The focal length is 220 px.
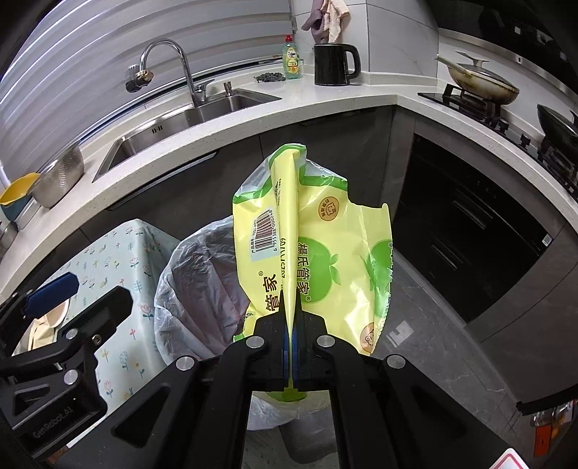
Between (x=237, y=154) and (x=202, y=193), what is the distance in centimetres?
12.9

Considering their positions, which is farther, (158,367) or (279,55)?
(279,55)

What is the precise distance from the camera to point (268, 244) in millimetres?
156

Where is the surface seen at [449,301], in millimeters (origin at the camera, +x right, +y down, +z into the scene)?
(732, 268, 813)

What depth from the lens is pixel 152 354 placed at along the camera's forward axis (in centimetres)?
19.9

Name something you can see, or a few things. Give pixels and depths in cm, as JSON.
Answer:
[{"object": "yellow-green snack bag", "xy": [325, 260], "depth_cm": 14.1}]

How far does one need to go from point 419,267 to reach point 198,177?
986mm

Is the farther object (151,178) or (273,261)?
(151,178)

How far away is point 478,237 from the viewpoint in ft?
1.860

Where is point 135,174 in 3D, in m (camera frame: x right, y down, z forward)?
(-0.327, -0.144, 0.374)

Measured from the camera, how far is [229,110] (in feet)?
2.507

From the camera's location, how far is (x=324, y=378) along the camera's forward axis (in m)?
0.067

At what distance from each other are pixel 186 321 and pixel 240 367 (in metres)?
0.238

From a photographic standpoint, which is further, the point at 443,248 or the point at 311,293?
the point at 443,248

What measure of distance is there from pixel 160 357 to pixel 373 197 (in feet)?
3.080

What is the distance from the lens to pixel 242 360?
6.9cm

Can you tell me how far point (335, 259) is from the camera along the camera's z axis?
14.1cm

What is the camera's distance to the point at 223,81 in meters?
0.758
